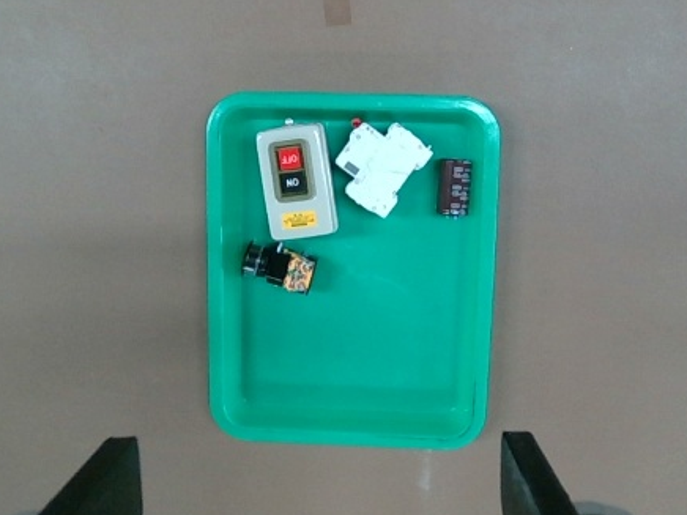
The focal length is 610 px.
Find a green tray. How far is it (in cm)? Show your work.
Position in the image: (374, 358)
Edges: (346, 443), (354, 95)
Size in the image = √((354 - 346)² + (443 - 95)²) = 348 px
Actual size ≈ 33.0 cm
Depth = focal length × actual size / size in the image = 610 × 33.0 / 348 = 57.8 cm
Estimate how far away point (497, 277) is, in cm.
58.7
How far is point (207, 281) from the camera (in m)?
0.57
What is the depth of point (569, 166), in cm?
56.9
